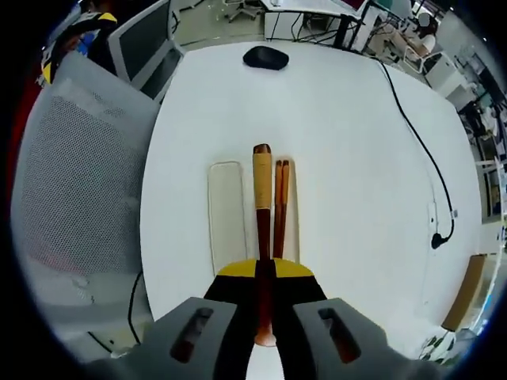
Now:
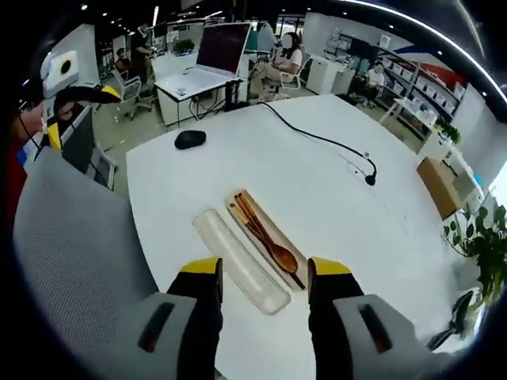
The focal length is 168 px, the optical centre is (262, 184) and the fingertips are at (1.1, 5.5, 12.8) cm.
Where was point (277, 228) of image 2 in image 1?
[297, 242]
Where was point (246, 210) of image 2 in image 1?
[279, 190]
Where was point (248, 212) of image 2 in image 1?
[279, 195]
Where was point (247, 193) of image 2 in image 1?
[294, 167]
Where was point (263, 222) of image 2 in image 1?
[289, 221]
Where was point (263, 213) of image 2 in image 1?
[296, 207]
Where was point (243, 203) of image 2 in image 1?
[281, 179]
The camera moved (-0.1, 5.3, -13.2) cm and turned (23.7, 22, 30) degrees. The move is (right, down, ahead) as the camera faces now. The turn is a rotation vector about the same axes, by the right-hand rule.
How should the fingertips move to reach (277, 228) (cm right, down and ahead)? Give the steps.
Match in image 1: (297, 242)
Lens distortion: small
Corrected for the turn = (297, 242) rotated by (-23.7, -22, -30) degrees = (284, 315)
Disparity in y = 315 − 228 = 87 px
Pixels from centre = 315 − 184 = 131 px
Depth = (focal length × move down − pixels from centre × move ahead) ÷ disparity = (168 × 5.3 − 131 × (-13.2)) ÷ 87 = (890.4 − (-1729.2)) ÷ 87 = 2619.6 ÷ 87 = 30.1 cm
Right of the camera ≈ 2.8 cm
Down from the camera ≈ 8.1 cm
From the fingertips = (right, down, depth) − fingertips = (2.8, 8.1, 30.1) − (1.1, 5.5, 12.8) = (1.7, 2.6, 17.3) cm
Is that point where the fingertips would close? no
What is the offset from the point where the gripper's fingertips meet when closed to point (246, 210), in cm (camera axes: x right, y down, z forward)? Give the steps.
Match in image 1: (279, 190)
Lens distortion: small
Corrected for the turn = (279, 190) rotated by (-23.7, -22, -30) degrees = (235, 271)
Disparity in y = 271 − 210 = 61 px
Pixels from centre = 271 − 184 = 87 px
Depth = (focal length × move down − pixels from centre × move ahead) ÷ disparity = (168 × 5.3 − 87 × (-13.2)) ÷ 61 = (890.4 − (-1148.4)) ÷ 61 = 2038.8 ÷ 61 = 33.4 cm
Right of the camera = (x − centre x) × depth ÷ focal length = (246 − 262) × 33.4 ÷ 168 = -3.2 cm
Down from the camera = (y − centre y) × depth ÷ focal length = (210 − 184) × 33.4 ÷ 168 = 5.2 cm
From the fingertips = (right, down, depth) − fingertips = (-3.2, 5.2, 33.4) − (1.1, 5.5, 12.8) = (-4.3, -0.3, 20.6) cm
Is that point where the fingertips would close? no
